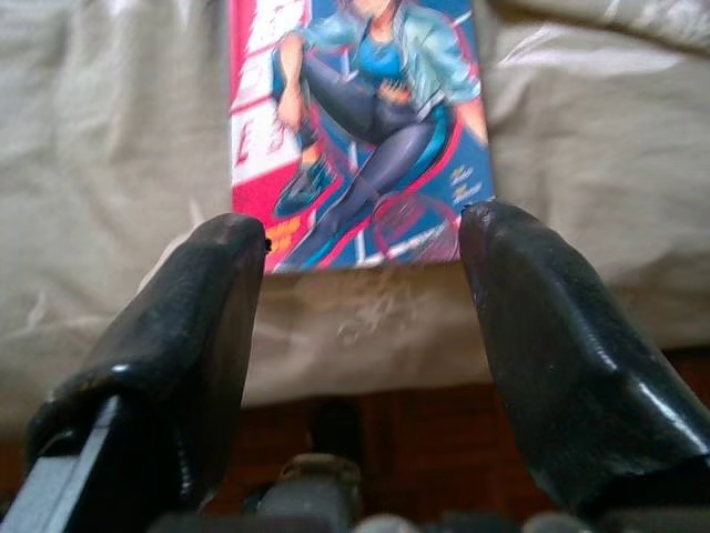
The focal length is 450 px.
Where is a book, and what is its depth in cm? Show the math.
Position in the image: (361, 160)
Edge pixels: (231, 136), (485, 133)
Apparent size = sqrt((485 - 231)**2 + (136 - 133)**2) = 254 px
Real size ~ 14.5 cm
Depth = focal length * real size / apparent size = 450 * 14.5 / 254 = 25.7 cm
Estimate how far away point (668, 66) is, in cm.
24.8
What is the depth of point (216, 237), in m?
0.079
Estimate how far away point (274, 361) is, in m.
0.264
